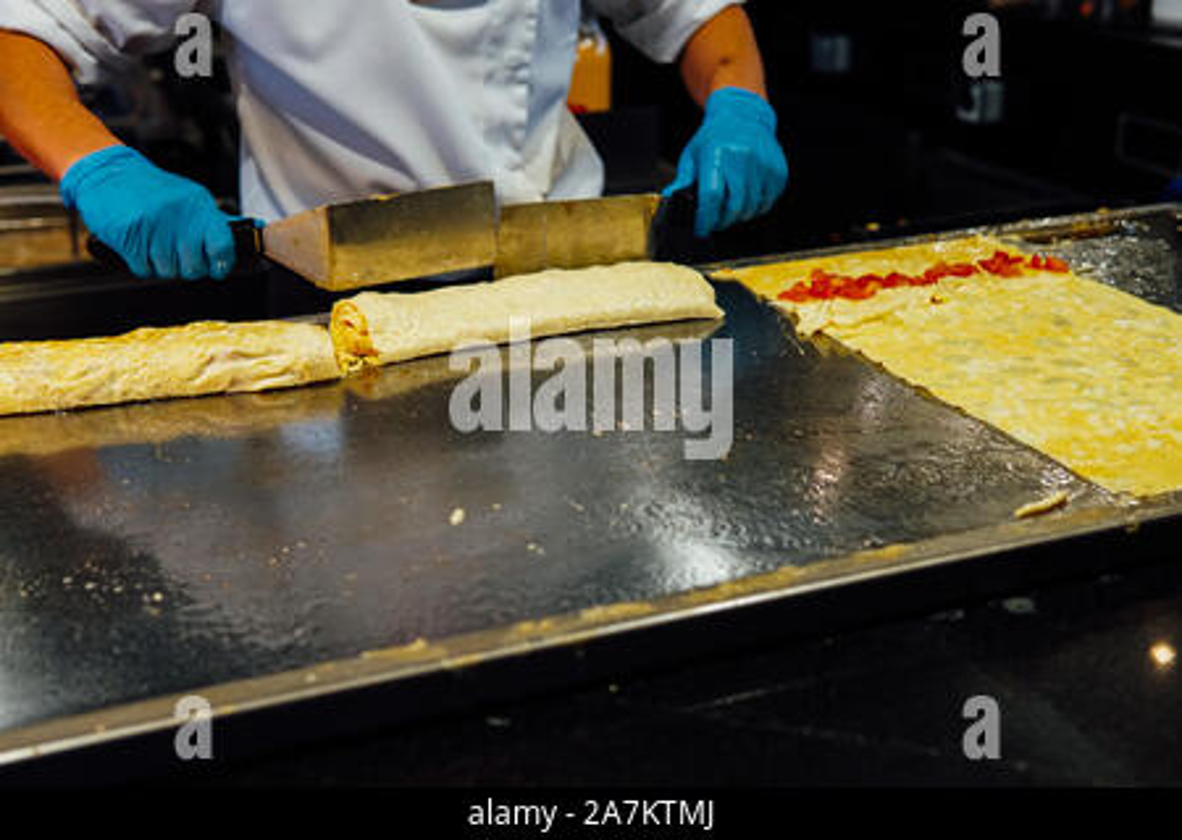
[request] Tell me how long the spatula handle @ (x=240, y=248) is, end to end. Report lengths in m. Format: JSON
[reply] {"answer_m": 0.14}
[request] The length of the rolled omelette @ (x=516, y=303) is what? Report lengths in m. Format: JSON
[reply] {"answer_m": 0.32}
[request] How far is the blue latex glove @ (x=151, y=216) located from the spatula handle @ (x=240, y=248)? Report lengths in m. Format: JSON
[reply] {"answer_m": 0.08}
